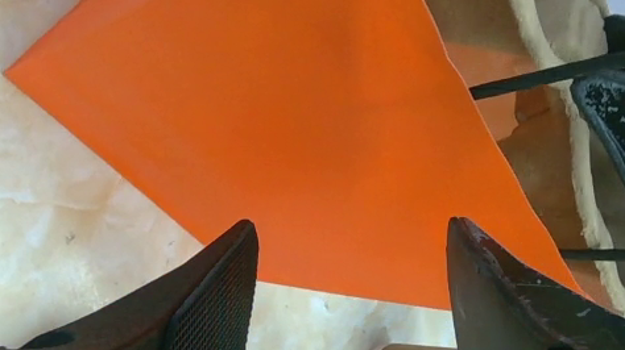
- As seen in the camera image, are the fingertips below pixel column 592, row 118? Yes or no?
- Yes.
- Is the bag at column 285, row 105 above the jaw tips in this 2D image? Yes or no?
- Yes.
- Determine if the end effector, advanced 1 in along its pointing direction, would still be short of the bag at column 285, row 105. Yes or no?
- Yes.
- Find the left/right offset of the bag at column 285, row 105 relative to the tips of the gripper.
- Left: 0.027 m.
